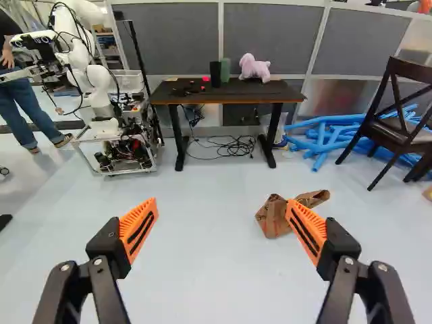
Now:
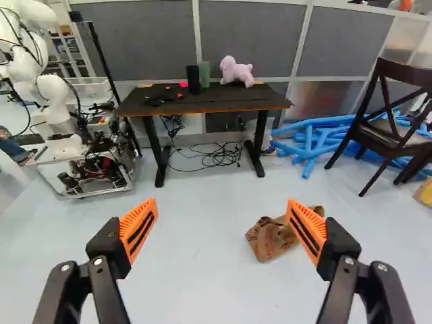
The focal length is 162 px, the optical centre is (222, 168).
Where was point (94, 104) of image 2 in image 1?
[126, 95]
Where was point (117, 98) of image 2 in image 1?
[147, 90]
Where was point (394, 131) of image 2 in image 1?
[403, 126]
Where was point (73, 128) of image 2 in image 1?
[112, 113]
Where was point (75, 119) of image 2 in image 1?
[112, 106]
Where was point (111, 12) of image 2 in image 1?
[147, 13]
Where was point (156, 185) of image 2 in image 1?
[176, 169]
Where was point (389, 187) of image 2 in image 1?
[398, 184]
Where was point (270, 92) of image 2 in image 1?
[285, 88]
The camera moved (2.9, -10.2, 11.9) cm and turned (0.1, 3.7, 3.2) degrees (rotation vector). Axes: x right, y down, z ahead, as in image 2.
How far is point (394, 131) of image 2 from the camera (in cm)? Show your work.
Match in image 1: (403, 126)
Lens distortion: too large to triangulate
Estimated depth ≈ 99.3 cm
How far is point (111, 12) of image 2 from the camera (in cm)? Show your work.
Match in image 1: (147, 13)
Lens distortion: too large to triangulate
Estimated depth ≈ 99.6 cm
